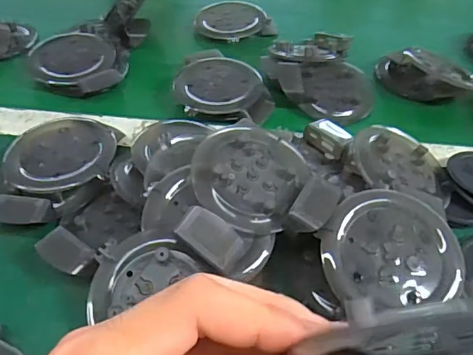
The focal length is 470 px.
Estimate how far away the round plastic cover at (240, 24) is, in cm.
60.9
